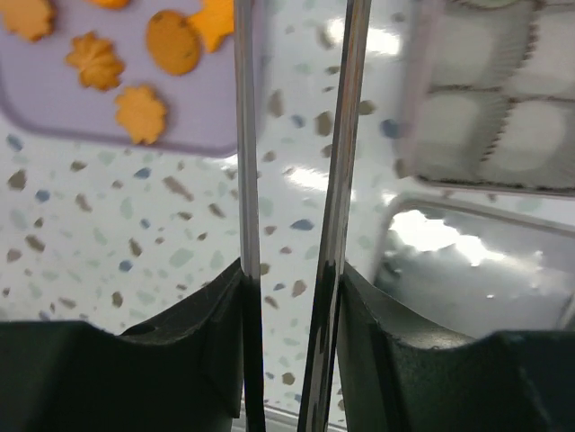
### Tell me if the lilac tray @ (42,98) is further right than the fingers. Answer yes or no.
No

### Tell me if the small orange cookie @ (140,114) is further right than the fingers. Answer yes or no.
No

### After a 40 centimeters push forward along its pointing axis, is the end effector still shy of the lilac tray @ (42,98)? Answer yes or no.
No

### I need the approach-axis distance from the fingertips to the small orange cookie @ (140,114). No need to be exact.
Along the tool axis, the small orange cookie @ (140,114) sits beyond the tool tip by 0.16 meters.

